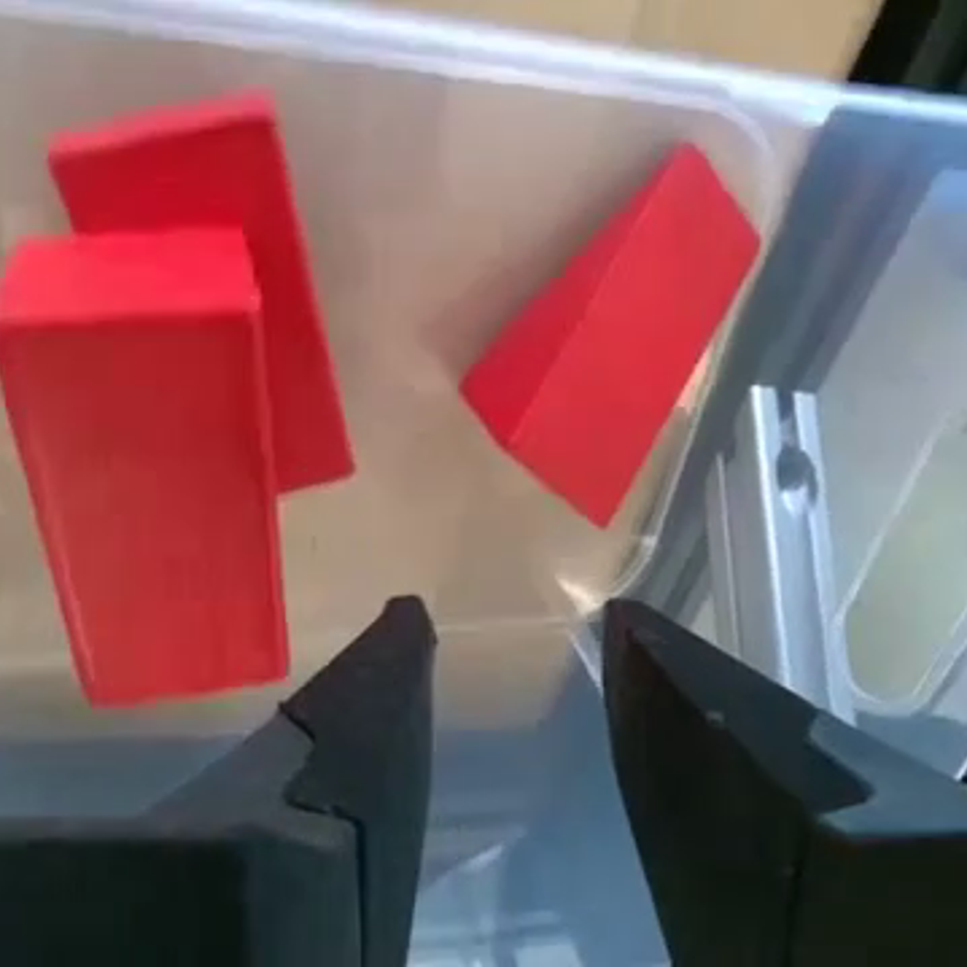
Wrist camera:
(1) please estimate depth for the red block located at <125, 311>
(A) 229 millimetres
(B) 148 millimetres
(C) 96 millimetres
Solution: C
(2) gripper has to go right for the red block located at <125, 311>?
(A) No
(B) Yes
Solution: A
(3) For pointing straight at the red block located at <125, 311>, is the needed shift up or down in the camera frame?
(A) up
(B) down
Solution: A
